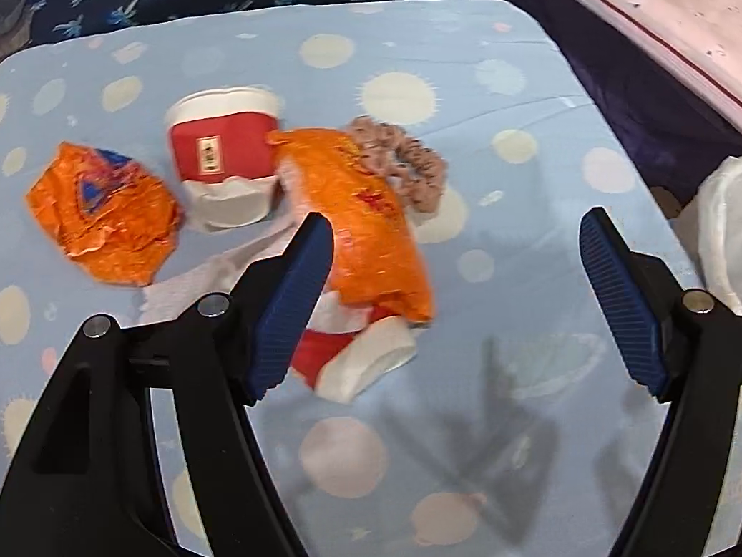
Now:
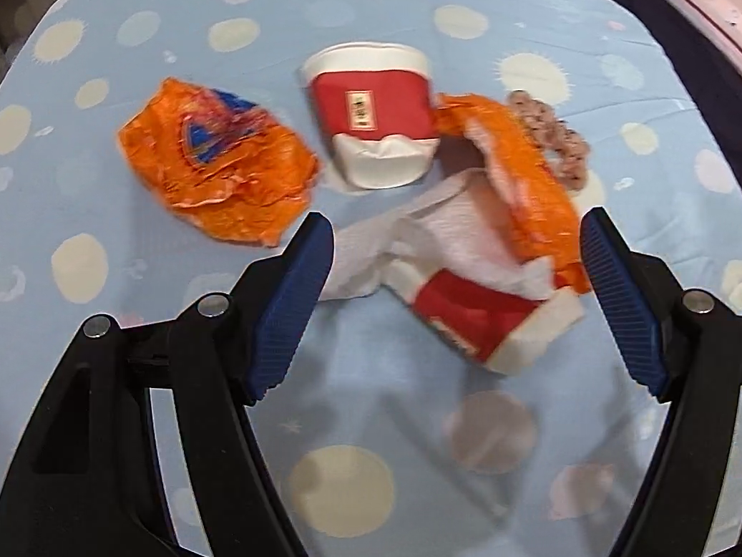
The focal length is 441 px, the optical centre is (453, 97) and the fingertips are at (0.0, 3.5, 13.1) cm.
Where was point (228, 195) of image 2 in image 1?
[102, 244]
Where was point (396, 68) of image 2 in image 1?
[240, 110]
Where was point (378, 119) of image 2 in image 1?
[224, 162]
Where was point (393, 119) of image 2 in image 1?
[236, 161]
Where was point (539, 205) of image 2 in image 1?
[348, 238]
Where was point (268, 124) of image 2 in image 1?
[140, 176]
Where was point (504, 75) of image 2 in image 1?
[366, 99]
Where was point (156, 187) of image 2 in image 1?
[56, 240]
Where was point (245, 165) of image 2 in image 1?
[116, 216]
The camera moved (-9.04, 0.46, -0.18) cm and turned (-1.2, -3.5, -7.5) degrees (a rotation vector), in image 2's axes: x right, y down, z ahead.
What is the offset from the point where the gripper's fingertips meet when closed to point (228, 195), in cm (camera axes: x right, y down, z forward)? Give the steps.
Same point in image 1: (102, 244)
Lens distortion: too large to triangulate
Estimated depth ≈ 21.0 cm
Right of the camera ≈ -12.0 cm
Down from the camera ≈ 5.2 cm
Offset = (right, down, depth) - fingertips = (-12.0, 5.2, 21.0) - (0.0, 3.5, 13.1) = (-12.0, 1.7, 7.9) cm
Between the fingers? no
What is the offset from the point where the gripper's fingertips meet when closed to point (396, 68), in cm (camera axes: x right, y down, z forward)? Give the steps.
Same point in image 1: (240, 110)
Lens distortion: too large to triangulate
Estimated depth ≈ 28.6 cm
Right of the camera = (x - centre x) * depth / focal length = (396 - 453) * 28.6 / 441 = -3.7 cm
Down from the camera = (y - centre y) * depth / focal length = (68 - 97) * 28.6 / 441 = -1.9 cm
Offset = (right, down, depth) - fingertips = (-3.7, -1.9, 28.6) - (0.0, 3.5, 13.1) = (-3.7, -5.4, 15.5) cm
Between the fingers? no
